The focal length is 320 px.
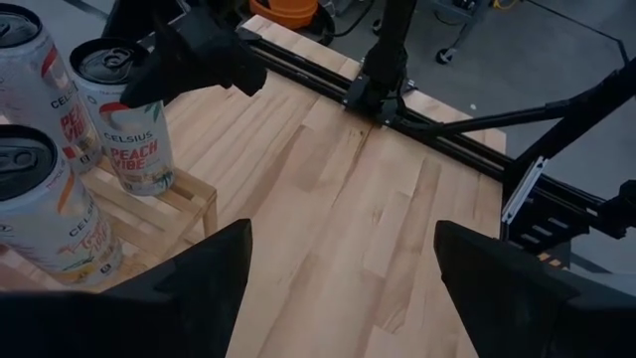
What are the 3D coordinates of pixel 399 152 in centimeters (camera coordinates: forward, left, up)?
(73.0, -18.1, 6.7)

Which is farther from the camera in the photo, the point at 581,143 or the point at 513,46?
the point at 513,46

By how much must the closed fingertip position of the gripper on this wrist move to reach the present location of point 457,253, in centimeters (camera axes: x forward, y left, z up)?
(-1.7, -2.9, -0.1)

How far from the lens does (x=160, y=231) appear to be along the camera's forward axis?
332 mm

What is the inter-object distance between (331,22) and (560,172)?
1.96 m

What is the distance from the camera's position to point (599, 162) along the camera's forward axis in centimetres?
228.6

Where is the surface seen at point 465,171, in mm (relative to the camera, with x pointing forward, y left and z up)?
(749, -340, 25)

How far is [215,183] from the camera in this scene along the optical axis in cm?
57.3

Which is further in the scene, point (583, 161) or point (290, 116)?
point (583, 161)

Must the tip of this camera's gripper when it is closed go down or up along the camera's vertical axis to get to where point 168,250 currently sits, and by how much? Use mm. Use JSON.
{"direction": "down", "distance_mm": 50}

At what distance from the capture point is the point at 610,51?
3583 mm

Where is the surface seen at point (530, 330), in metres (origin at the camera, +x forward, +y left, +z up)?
(0.066, -0.043, -0.031)

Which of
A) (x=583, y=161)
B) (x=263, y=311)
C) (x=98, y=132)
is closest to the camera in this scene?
(x=98, y=132)

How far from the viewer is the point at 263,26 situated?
2.839ft

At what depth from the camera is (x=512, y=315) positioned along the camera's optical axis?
0.07 m

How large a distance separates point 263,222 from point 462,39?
269.5 cm

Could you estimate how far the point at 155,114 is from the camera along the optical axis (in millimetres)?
265

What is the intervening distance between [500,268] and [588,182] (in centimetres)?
269.7

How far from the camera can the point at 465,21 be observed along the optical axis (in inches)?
100.11

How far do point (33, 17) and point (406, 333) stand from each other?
1.893ft

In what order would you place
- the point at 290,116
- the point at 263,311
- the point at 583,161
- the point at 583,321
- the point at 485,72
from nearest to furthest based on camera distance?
the point at 583,321
the point at 263,311
the point at 290,116
the point at 583,161
the point at 485,72

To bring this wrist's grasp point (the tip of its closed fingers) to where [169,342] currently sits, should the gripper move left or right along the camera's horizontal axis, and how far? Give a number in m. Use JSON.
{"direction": "left", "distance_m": 0.037}

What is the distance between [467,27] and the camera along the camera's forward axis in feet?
8.35

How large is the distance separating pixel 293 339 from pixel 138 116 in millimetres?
366

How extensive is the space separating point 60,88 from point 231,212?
1.039 ft

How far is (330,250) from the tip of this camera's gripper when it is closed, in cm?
45.7

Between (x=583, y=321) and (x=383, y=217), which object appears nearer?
(x=583, y=321)
